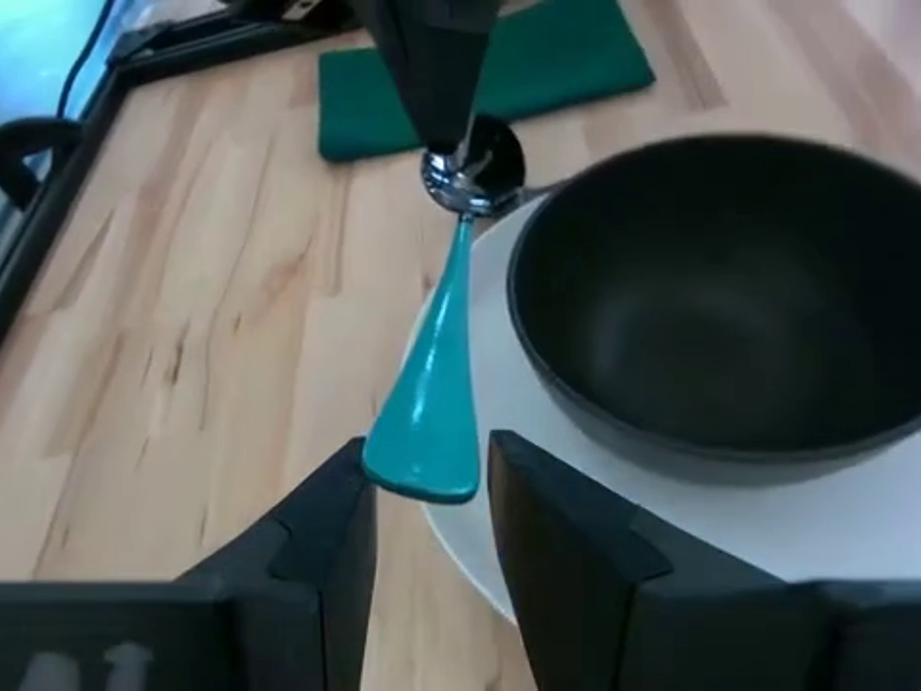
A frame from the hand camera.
- Splitting the image down the middle, would the left piece hold more or less of the plate @ (872, 517) than the right piece?
- Less
- Where would you grab the small black bowl @ (743, 275), its right or left side, to pull it in toward the middle of the image?
- Left
- If the camera were level and pointing due south, would the plate @ (872, 517) be toward the west or east?
- West
